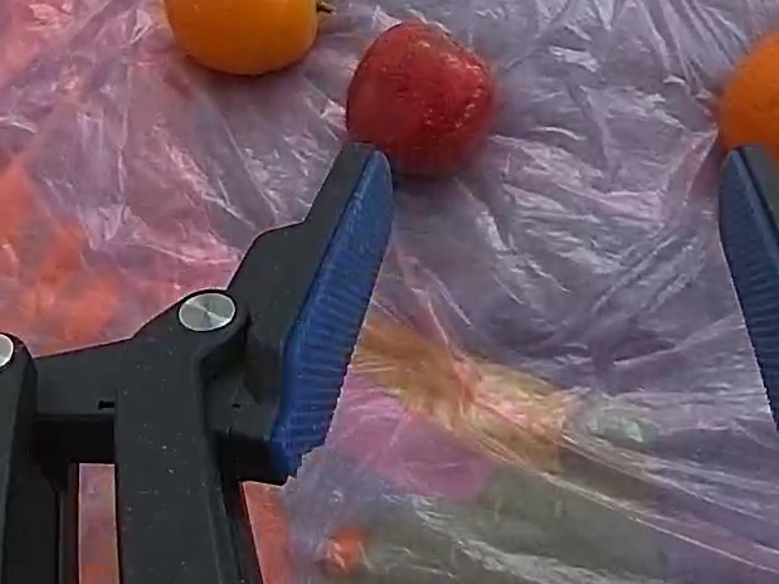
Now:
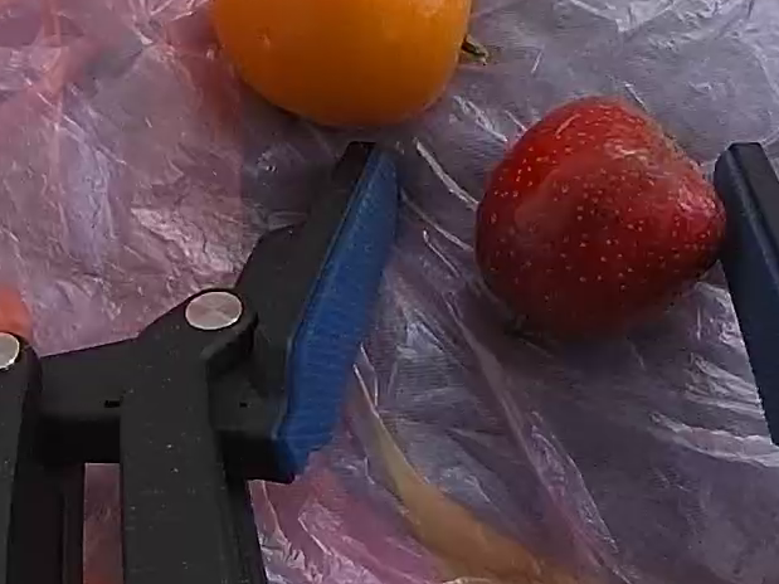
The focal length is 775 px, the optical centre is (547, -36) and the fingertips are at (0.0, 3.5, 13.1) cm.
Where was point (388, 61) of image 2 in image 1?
[271, 25]
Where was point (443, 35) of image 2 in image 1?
[302, 2]
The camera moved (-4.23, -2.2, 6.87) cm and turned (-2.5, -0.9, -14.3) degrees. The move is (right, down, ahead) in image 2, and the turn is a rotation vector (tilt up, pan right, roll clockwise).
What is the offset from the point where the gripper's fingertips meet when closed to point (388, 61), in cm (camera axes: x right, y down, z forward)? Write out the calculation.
Same point in image 1: (271, 25)
Lens distortion: small
With the camera's turn undone = (271, 25) rotated by (2.5, 0.9, 14.3) degrees = (282, -77)
Parallax in y = -77 − 61 = -138 px
Pixels from centre = -77 − (-36) = -41 px
Depth = (focal length × move down − pixels from centre × move ahead) ÷ parallax = (775 × (-2.2) − (-41) × 6.87) ÷ (-138) = (-1705 − (-281.67)) ÷ (-138) = -1423.33 ÷ (-138) = 10.3 cm
Right of the camera = (x − centre x) × depth ÷ focal length = (388 − 547) × 10.3 ÷ 775 = -2.1 cm
Down from the camera = (y − centre y) × depth ÷ focal length = (61 − (-36)) × 10.3 ÷ 775 = 1.3 cm
From the fingertips = (right, down, depth) − fingertips = (-2.1, 1.3, 10.3) − (0.0, 3.5, 13.1) = (-2.1, -2.2, -2.8) cm
Would the fingertips close on that exact spot? no
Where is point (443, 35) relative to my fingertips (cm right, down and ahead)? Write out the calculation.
Same point in image 1: (302, 2)
Lens distortion: too large to triangulate
Estimated depth ≈ 11.5 cm
Right of the camera = (x − centre x) × depth ÷ focal length = (443 − 547) × 11.5 ÷ 775 = -1.5 cm
Down from the camera = (y − centre y) × depth ÷ focal length = (35 − (-36)) × 11.5 ÷ 775 = 1.1 cm
From the fingertips = (right, down, depth) − fingertips = (-1.5, 1.1, 11.5) − (0.0, 3.5, 13.1) = (-1.5, -2.4, -1.6) cm
Would the fingertips close on that exact spot? no
